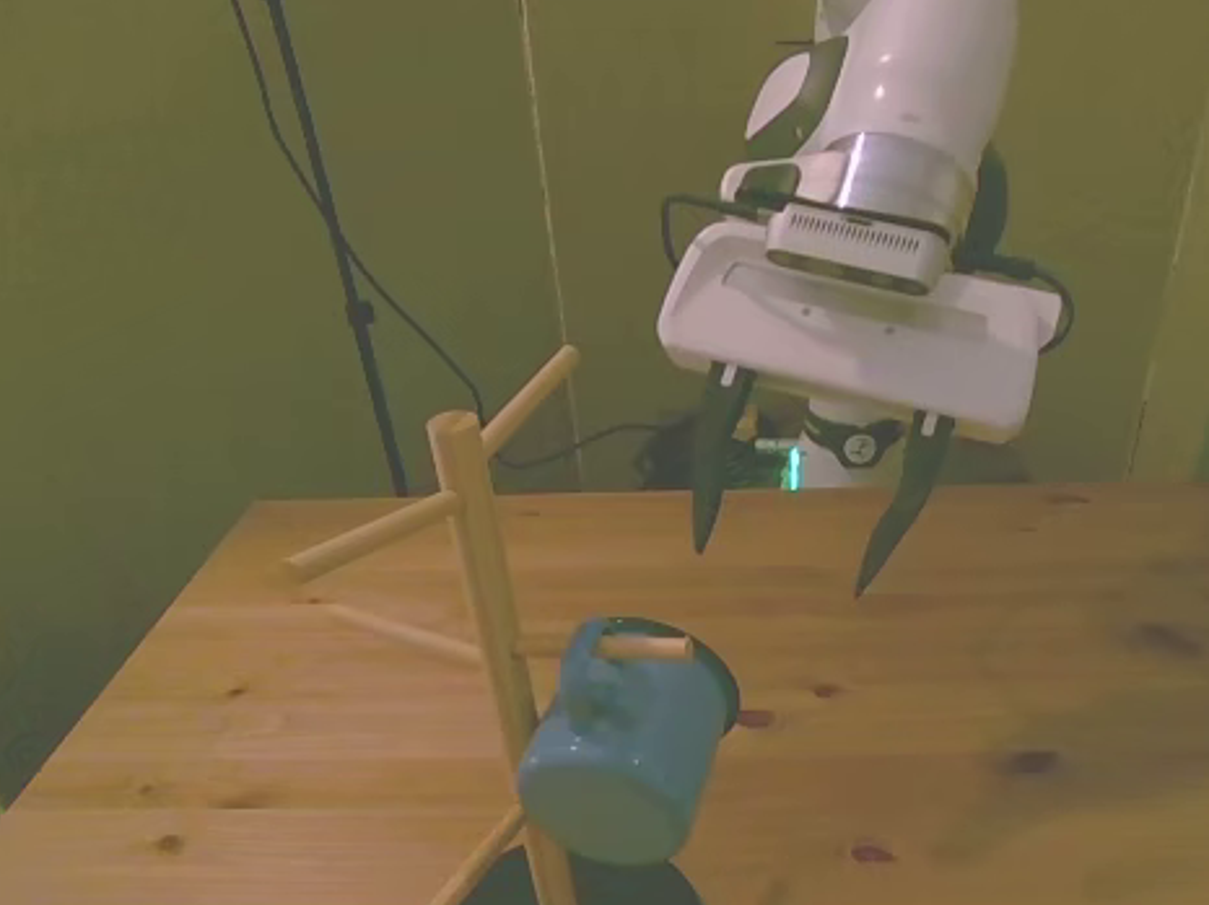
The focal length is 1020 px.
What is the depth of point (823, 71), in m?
0.561
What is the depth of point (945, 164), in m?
0.512
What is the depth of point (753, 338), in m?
0.532
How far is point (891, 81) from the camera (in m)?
0.520
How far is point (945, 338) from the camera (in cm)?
51.2
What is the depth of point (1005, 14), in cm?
52.9
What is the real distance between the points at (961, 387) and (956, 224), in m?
0.088
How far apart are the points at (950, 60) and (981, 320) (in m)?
0.132
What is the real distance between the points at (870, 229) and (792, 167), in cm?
5.4
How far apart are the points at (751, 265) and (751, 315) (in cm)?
2.9
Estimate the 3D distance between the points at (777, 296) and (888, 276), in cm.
5.8
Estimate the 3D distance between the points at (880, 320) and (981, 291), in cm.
5.2
